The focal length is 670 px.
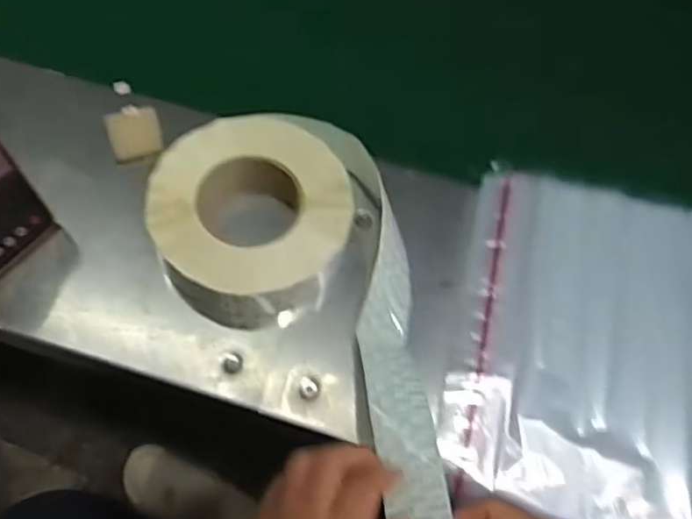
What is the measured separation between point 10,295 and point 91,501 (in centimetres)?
24.3

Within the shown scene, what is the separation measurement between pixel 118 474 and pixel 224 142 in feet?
2.483

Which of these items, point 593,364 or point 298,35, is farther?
point 298,35

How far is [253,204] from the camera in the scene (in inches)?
20.56

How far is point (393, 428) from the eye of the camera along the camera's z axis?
0.438 m

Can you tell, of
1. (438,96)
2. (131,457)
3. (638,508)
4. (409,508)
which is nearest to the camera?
(409,508)

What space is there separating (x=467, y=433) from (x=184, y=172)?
28.4 cm

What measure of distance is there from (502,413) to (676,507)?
0.128 meters

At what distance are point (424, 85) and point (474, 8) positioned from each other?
0.290 ft

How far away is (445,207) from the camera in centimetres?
55.4

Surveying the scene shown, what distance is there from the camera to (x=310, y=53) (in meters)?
0.767

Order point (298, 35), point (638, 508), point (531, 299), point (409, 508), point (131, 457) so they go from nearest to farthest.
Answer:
point (409, 508)
point (638, 508)
point (531, 299)
point (298, 35)
point (131, 457)

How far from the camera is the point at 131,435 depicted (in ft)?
3.510

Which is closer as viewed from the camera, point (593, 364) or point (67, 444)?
point (593, 364)

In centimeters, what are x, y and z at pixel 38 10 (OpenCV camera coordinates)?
(-36.9, -29.8, 78.4)

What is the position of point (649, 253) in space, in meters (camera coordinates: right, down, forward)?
(0.238, -0.004, 0.555)

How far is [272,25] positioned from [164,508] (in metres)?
0.735

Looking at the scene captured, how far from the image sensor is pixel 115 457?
1.073 meters

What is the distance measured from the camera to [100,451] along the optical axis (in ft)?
3.527

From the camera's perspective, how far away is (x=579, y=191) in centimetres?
57.4

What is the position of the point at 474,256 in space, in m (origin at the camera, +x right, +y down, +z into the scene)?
(0.101, -0.002, 0.546)

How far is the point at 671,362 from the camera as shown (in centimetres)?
52.3
